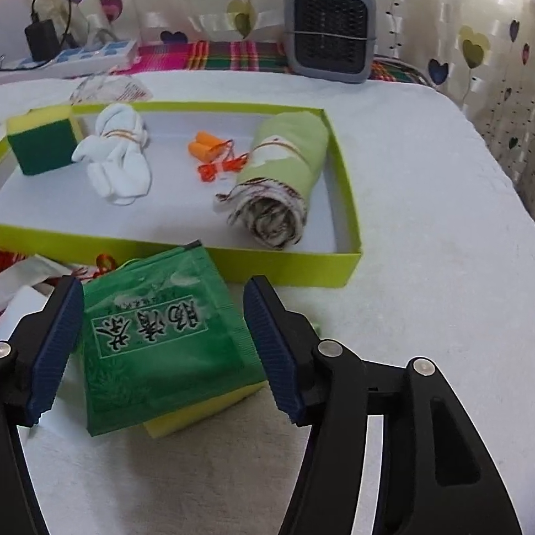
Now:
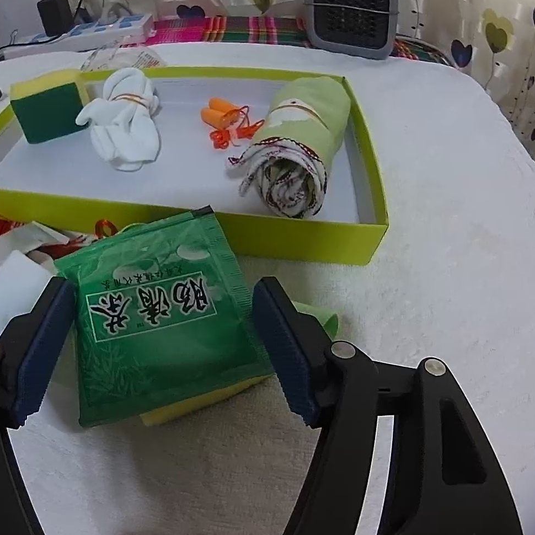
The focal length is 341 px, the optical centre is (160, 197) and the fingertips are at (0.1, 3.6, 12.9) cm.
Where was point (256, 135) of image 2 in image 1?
[242, 174]
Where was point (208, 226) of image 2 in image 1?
[198, 257]
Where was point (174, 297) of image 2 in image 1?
[169, 317]
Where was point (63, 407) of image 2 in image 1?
[71, 423]
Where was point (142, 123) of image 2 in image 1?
[134, 159]
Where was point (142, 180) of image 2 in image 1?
[136, 214]
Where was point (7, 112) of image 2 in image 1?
[3, 145]
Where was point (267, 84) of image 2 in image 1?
[251, 117]
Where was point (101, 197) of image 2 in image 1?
[99, 233]
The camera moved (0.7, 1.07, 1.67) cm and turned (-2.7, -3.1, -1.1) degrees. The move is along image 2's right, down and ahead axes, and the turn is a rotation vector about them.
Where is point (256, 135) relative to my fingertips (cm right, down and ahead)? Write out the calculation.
In image 1: (242, 174)
Lens distortion: too large to triangulate
Depth ≈ 16.4 cm
Right of the camera ≈ 4.8 cm
Down from the camera ≈ -3.1 cm
From the fingertips = (right, down, depth) - fingertips = (4.8, -3.1, 16.4) - (0.1, 3.6, 12.9) = (4.7, -6.7, 3.5) cm
Would closing now pinch that exact spot? no
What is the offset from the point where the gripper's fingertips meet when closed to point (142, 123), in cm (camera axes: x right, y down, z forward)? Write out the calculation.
In image 1: (134, 159)
Lens distortion: too large to triangulate
Depth ≈ 22.0 cm
Right of the camera = (x - centre x) * depth / focal length = (142 - 160) * 22.0 / 341 = -1.2 cm
Down from the camera = (y - centre y) * depth / focal length = (123 - 197) * 22.0 / 341 = -4.8 cm
From the fingertips = (right, down, depth) - fingertips = (-1.2, -4.8, 22.0) - (0.1, 3.6, 12.9) = (-1.3, -8.4, 9.1) cm
Would closing now pinch that exact spot? no
